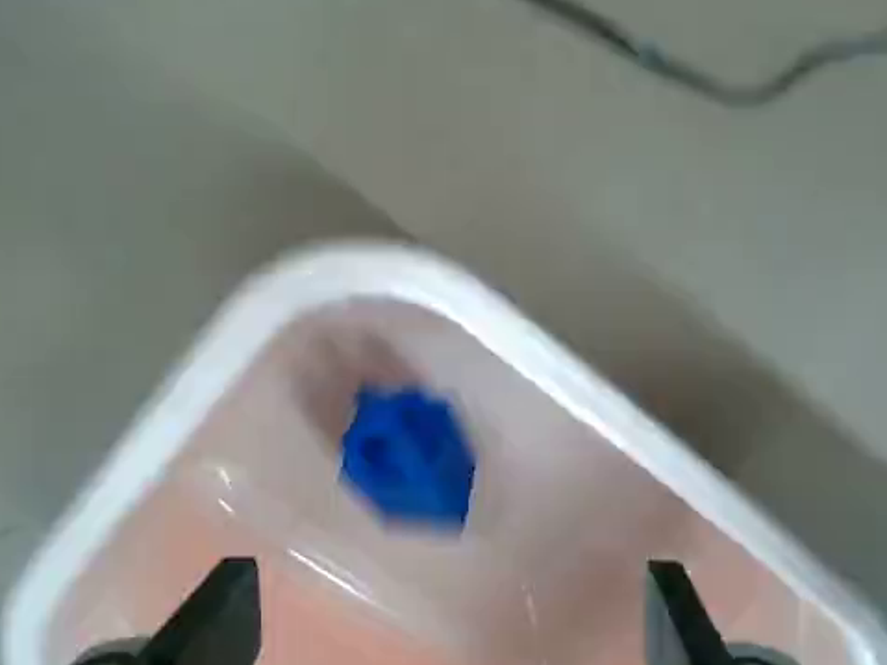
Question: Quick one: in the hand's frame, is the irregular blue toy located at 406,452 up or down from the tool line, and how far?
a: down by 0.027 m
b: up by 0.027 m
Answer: a: down by 0.027 m

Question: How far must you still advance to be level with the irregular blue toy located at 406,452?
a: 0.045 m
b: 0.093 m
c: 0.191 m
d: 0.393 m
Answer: c: 0.191 m

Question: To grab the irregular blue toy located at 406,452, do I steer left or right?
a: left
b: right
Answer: a: left

